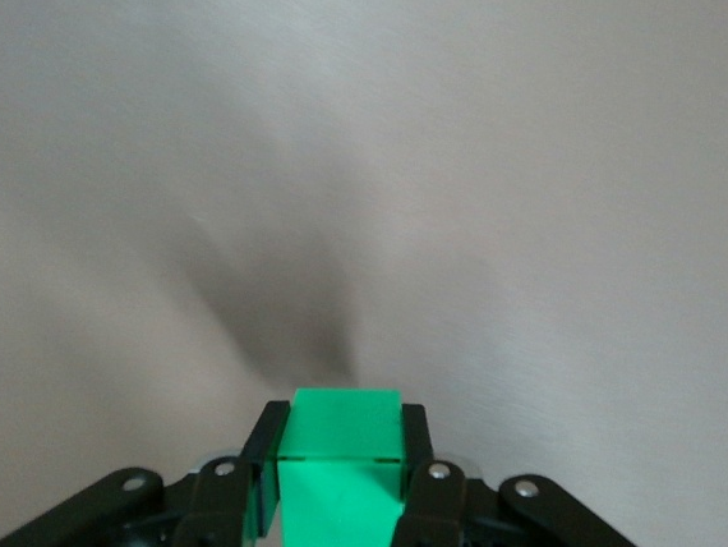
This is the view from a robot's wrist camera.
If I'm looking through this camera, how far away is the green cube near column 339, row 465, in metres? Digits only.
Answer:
0.123
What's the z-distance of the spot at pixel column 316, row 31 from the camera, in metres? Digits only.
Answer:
0.163
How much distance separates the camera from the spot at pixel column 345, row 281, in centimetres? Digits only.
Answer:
18.1
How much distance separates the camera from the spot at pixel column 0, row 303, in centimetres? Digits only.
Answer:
18.2
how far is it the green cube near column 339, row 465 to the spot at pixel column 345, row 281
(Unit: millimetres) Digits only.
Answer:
73
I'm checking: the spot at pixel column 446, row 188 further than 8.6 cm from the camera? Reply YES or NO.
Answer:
YES.
